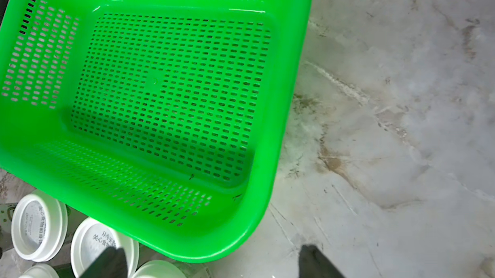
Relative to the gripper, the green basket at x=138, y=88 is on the left.
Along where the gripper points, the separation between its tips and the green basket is 269 mm.
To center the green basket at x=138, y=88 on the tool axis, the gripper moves 101 mm left and 56 mm down.
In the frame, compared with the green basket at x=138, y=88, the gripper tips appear lower.
